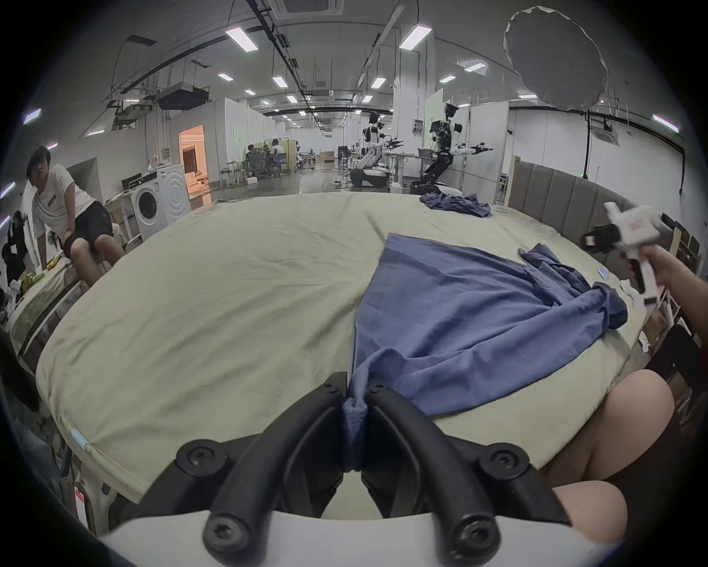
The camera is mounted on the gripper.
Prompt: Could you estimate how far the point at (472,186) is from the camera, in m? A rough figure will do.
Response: 2.90 m or so.

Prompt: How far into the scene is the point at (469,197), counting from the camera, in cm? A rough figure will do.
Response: About 87 cm.

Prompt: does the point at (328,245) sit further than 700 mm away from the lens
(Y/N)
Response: N

